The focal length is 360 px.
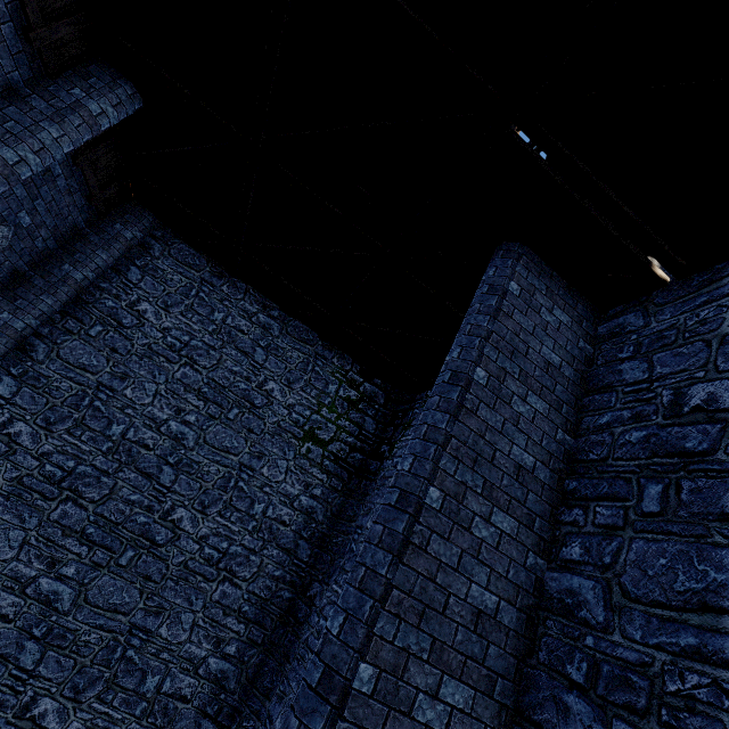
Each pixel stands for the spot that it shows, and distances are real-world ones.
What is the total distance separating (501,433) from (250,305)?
7721mm

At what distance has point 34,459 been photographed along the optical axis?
7141 millimetres

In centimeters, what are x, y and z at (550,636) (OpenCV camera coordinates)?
(173, 252, 338)

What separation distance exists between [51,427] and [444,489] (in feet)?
26.5

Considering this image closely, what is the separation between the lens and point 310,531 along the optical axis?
8.79m

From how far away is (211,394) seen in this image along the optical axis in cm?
879

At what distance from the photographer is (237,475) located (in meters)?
8.52

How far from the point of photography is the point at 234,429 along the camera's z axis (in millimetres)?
8766

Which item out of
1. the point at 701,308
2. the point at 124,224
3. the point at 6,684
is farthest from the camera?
the point at 124,224

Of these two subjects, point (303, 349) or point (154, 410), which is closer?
point (154, 410)

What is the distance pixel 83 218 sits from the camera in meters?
8.14

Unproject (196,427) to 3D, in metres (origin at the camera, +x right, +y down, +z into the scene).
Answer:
(-3.90, 1.47, 8.45)

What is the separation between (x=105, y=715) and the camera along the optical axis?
6.54m

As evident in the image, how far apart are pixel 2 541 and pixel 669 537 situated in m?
9.98

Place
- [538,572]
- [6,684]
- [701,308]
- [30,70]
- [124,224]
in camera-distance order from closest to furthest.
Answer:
1. [538,572]
2. [701,308]
3. [30,70]
4. [6,684]
5. [124,224]

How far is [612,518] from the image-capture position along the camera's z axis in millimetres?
3555

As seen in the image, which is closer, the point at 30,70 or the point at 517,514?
the point at 517,514

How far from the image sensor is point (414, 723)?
2.89 metres

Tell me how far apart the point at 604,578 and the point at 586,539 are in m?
0.40

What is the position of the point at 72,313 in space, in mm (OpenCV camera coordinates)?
(-6488, -1126, 8094)

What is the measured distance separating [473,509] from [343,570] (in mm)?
5044

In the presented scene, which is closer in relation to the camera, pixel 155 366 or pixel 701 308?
pixel 701 308

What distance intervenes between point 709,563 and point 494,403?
209cm
